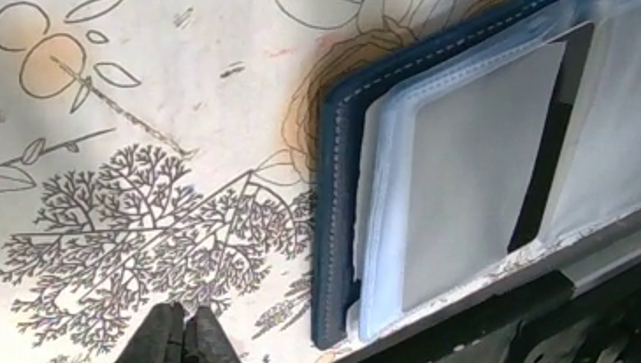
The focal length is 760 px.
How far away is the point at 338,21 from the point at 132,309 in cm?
8.2

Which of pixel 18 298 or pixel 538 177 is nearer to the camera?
pixel 18 298

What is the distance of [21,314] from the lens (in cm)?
15.7

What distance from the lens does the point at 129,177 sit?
0.504 feet

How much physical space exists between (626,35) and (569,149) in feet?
0.118

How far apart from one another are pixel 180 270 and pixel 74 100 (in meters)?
0.060

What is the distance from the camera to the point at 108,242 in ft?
0.527

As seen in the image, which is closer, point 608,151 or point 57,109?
point 57,109

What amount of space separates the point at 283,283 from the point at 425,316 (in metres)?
0.095

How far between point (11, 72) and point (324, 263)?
0.111 m

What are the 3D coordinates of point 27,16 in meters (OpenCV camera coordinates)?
(-0.048, -0.027, 0.119)

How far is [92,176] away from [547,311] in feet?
0.789

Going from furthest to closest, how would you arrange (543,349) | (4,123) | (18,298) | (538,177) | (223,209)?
1. (543,349)
2. (538,177)
3. (223,209)
4. (18,298)
5. (4,123)

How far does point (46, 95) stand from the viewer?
130mm

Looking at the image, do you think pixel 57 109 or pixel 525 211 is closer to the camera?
pixel 57 109

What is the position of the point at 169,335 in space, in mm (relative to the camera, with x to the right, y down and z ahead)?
(-24, 25, 119)

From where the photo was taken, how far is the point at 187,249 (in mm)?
178

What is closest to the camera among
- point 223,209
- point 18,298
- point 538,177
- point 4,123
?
point 4,123

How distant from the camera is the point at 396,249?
8.32 inches

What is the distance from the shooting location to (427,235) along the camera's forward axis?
8.50 inches

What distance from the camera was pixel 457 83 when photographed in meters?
0.183

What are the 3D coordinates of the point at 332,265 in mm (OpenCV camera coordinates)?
(3, 23, 211)

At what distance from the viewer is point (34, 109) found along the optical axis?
0.130 meters
